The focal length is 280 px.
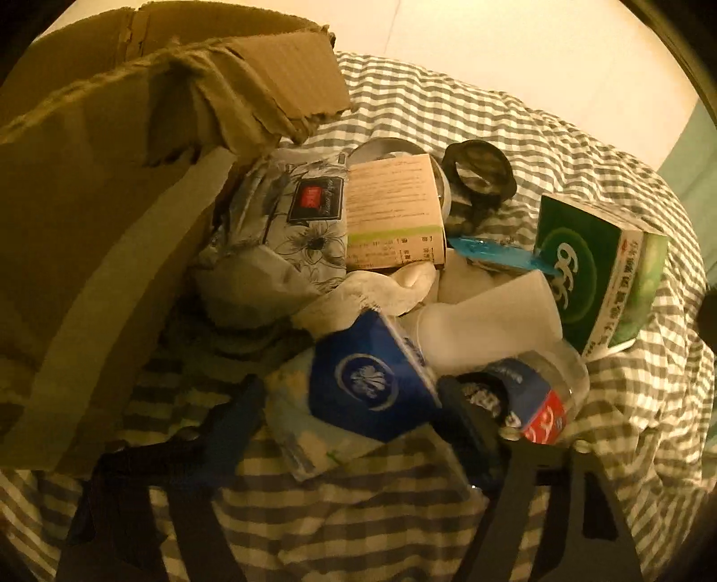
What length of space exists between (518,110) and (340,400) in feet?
1.28

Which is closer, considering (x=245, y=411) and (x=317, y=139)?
(x=245, y=411)

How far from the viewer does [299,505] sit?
0.10 m

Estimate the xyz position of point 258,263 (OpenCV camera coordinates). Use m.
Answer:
(-0.040, -0.018, 0.117)

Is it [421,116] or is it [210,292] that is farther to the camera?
[421,116]

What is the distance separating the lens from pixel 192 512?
0.04 m

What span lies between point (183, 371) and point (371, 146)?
180 mm

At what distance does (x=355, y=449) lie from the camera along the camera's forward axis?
9.2 centimetres

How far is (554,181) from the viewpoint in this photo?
0.23 metres

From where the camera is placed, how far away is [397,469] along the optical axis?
0.366 ft

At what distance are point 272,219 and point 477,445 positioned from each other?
122 millimetres

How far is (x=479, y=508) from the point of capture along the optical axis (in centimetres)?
10.0

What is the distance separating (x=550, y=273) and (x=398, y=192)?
0.300 feet

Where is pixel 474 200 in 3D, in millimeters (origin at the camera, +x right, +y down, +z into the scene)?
(115, -93, 218)

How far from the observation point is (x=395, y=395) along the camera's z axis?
89 millimetres

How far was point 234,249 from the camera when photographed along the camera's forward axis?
0.12 m

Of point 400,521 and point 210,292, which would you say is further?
point 210,292

